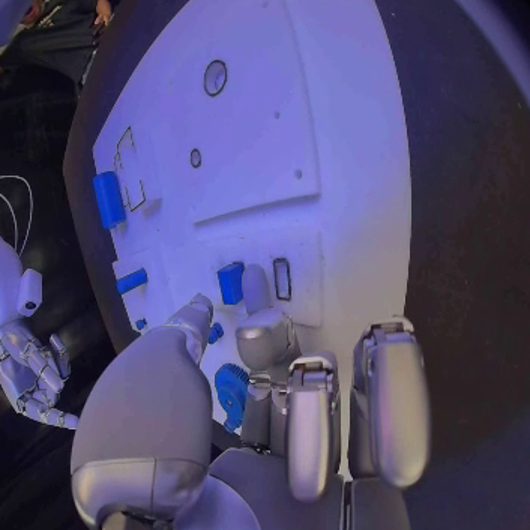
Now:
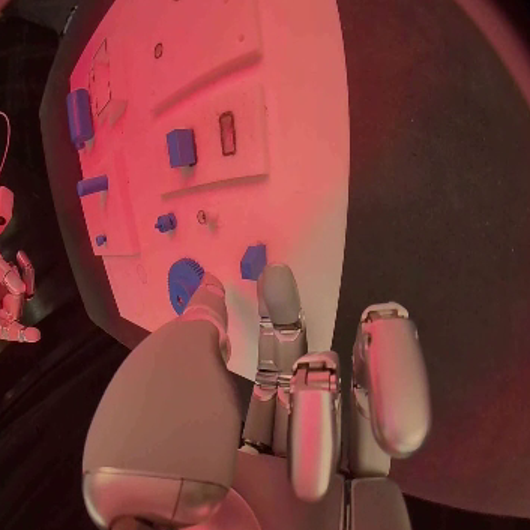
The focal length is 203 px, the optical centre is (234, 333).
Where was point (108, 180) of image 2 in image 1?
[147, 275]
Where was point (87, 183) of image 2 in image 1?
[127, 280]
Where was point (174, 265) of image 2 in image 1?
[221, 369]
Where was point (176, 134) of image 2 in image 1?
[228, 273]
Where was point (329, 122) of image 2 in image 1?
[386, 282]
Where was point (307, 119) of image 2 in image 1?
[364, 276]
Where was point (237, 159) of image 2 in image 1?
[293, 307]
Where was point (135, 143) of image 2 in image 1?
[175, 246]
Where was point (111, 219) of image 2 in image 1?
[152, 310]
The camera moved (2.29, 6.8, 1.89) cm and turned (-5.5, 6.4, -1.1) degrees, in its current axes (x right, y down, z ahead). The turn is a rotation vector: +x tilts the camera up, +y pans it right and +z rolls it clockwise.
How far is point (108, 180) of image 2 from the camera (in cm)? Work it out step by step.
Same point in image 1: (147, 275)
Lens distortion: too large to triangulate
Depth by eye ≈ 19.5 cm
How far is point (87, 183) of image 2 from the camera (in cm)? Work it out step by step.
Same point in image 1: (127, 280)
Lens distortion: too large to triangulate
Depth by eye ≈ 17.3 cm
